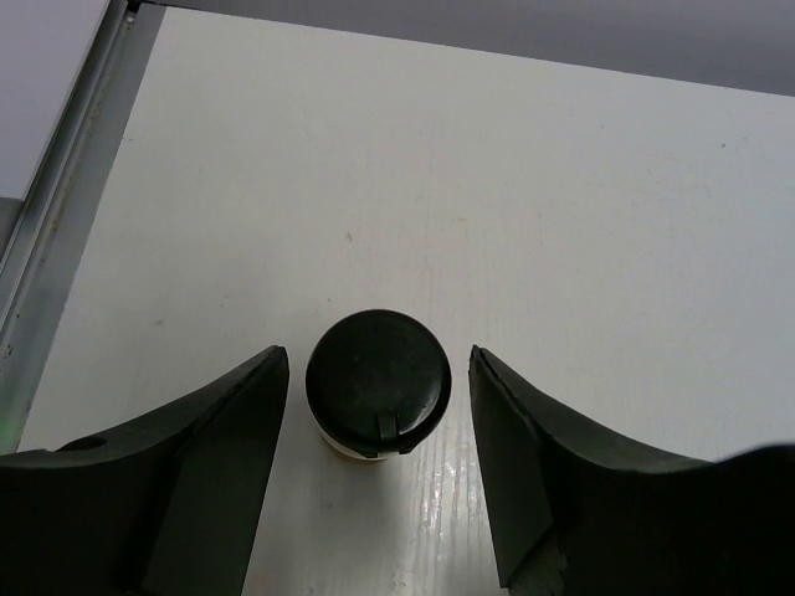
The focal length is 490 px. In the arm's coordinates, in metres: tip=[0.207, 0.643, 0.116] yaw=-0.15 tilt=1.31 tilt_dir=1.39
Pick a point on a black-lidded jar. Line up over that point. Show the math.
Black-lidded jar: at (377, 381)
Going straight down, the gripper lands at: (377, 359)
Error right in the image ≈ 0.000 m
Error up in the image ≈ -0.010 m
Image right, in the arm's axes = (cos(yaw), sin(yaw)) = (cos(-0.15), sin(-0.15)) = (0.989, -0.149)
Image up, in the arm's axes = (-sin(yaw), cos(yaw)) = (0.149, 0.989)
Move = error right · image right + error up · image up = 0.000 · (0.989, -0.149) + (-0.010) · (0.149, 0.989) = (-0.001, -0.010) m
Target = tip + move = (0.207, 0.643) + (-0.001, -0.010) = (0.206, 0.633) m
Distance to move = √((-0.001)² + (-0.010)²) = 0.010 m
Lined up already (within 0.02 m)? 0.010 < 0.02, so yes
